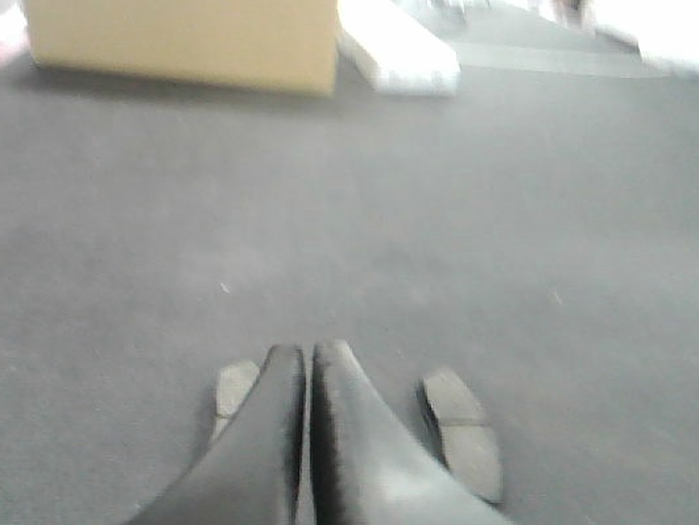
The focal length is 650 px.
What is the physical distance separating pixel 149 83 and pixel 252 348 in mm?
625

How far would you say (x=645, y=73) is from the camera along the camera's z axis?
1353 millimetres

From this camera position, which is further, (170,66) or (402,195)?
(170,66)

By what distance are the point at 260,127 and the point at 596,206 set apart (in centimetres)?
41.6

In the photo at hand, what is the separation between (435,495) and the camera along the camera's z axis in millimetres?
79

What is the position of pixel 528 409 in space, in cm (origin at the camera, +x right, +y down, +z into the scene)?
(11.5, 9.5, 43.9)

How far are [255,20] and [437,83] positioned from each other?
32.2 cm

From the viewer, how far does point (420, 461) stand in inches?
3.45

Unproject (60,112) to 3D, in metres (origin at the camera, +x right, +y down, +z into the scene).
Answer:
(-0.365, -0.189, 0.794)

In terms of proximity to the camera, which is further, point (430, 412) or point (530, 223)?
point (530, 223)

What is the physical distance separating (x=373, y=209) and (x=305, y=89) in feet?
1.298

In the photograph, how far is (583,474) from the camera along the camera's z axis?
0.399m

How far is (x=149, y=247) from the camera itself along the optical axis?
1.796 feet

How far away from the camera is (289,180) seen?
2.311 feet

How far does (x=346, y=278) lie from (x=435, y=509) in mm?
468

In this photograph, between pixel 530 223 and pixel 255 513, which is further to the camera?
pixel 530 223

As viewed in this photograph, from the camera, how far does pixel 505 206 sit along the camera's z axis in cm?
71.0

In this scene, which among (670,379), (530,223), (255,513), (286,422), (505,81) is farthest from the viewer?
(505,81)

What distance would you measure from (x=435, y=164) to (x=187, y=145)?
0.983ft

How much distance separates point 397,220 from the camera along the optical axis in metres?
0.649

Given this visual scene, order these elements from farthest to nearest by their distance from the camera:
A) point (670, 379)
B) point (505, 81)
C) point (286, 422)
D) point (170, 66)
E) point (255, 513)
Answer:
point (505, 81) > point (170, 66) > point (670, 379) > point (286, 422) > point (255, 513)

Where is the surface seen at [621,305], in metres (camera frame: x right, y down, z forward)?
(0.227, 0.035, 0.566)

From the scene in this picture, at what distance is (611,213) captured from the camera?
73.1cm
